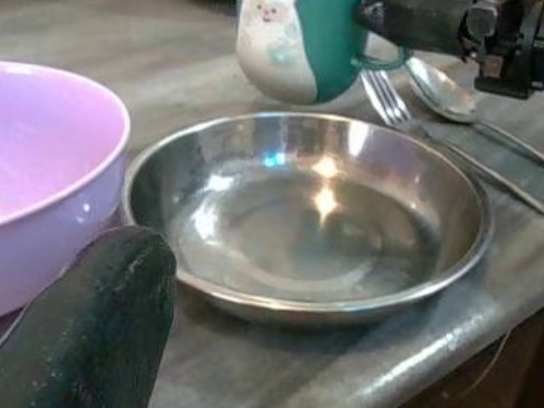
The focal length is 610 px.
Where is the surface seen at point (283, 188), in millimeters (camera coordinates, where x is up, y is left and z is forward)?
(8, -6, 303)

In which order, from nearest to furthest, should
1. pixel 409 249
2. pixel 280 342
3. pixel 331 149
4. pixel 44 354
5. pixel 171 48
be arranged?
1. pixel 44 354
2. pixel 280 342
3. pixel 409 249
4. pixel 331 149
5. pixel 171 48

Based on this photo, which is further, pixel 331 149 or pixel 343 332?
pixel 331 149

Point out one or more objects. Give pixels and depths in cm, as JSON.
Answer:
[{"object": "fork", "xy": [534, 198], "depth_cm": 31.4}]

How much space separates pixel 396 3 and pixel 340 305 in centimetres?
16.4

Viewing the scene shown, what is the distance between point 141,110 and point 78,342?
33.5cm

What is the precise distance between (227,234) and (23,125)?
0.325ft

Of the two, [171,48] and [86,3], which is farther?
[86,3]

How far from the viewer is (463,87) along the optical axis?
453 mm

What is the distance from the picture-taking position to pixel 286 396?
0.203 meters

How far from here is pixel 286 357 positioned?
0.217 metres

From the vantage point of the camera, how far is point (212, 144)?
302mm

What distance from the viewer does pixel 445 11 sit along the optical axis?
274 millimetres

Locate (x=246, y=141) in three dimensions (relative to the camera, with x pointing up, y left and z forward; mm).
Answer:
(32, 13, 311)

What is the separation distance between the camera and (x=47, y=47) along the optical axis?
1.586ft

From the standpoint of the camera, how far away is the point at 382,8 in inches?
11.79

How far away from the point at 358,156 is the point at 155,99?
6.19 inches

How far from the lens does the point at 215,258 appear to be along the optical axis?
0.851 feet
